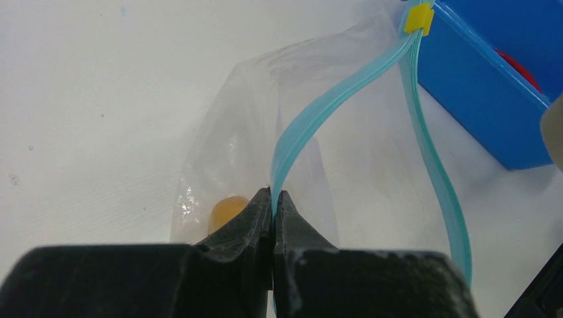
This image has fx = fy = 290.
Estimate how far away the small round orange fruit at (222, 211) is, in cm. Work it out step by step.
Actual size ≈ 4.7 cm
Edge pixels: (209, 222), (242, 197)
Size in pixels = √((242 - 209)² + (222 - 197)²) = 41 px
Depth = focal length · actual size / size in pixels = 290 · 4.7 / 41 = 33.2 cm
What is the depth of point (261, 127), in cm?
38.0
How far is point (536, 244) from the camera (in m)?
0.440
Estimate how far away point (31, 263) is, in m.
0.033
